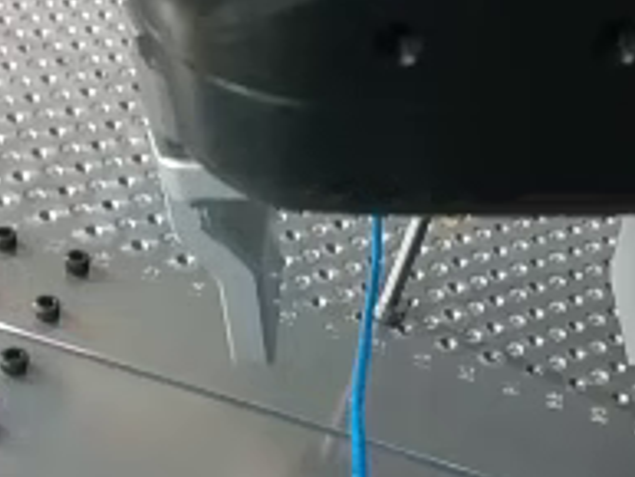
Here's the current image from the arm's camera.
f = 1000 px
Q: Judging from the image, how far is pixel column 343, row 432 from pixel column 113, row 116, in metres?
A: 0.210 m
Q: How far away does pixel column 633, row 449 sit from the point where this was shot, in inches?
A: 16.2 in
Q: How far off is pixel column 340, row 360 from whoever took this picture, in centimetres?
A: 40.9 cm
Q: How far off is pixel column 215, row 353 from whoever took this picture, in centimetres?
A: 39.4 cm
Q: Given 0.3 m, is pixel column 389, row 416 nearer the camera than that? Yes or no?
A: no
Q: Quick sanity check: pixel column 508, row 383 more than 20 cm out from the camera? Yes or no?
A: yes
